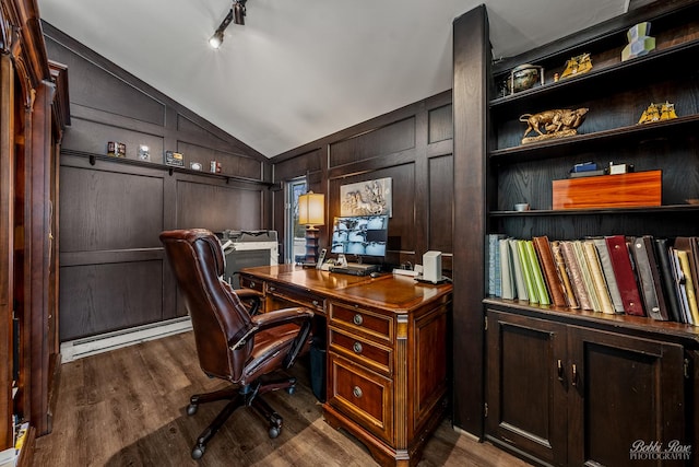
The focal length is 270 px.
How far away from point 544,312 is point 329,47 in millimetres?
2278

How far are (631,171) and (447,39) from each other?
4.30ft

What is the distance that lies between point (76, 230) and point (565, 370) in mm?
4076

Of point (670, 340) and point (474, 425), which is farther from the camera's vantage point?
point (474, 425)

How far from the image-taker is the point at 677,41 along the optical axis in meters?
1.34

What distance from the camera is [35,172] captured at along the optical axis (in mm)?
1555

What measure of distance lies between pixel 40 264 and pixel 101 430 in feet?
3.52

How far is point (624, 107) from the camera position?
147cm

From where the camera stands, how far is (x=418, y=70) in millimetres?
2086

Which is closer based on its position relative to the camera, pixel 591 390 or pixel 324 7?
pixel 591 390

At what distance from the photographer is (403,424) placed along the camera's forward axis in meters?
1.37

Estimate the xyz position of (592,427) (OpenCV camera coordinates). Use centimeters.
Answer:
(112, 89, 126)

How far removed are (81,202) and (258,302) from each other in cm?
223

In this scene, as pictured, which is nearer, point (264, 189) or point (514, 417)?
point (514, 417)

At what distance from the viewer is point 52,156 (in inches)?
94.8

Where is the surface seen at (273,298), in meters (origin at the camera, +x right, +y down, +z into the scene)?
(-0.62, 0.53, 2.23)

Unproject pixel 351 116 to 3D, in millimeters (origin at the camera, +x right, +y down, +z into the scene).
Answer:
(17, -1196, 2789)

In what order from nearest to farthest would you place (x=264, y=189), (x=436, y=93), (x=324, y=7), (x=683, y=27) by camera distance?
(x=683, y=27), (x=324, y=7), (x=436, y=93), (x=264, y=189)

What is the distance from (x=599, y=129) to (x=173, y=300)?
13.7 ft

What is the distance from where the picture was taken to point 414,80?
85.9 inches

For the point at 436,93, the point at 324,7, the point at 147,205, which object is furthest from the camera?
the point at 147,205

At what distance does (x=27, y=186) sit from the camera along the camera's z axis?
150 centimetres

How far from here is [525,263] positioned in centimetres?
149
